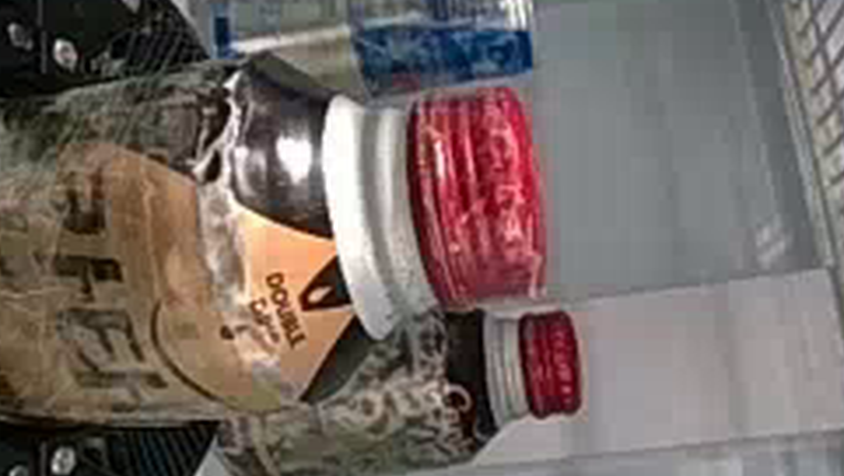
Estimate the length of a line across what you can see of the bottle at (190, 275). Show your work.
Actual size: about 5.8 cm
Edge pixels: (167, 75), (208, 419)
Size in the image = sqrt((208 - 167)^2 + (419 - 75)^2) = 346 px
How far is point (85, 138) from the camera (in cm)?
12.1
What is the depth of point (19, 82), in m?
0.126
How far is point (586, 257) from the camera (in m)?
0.436
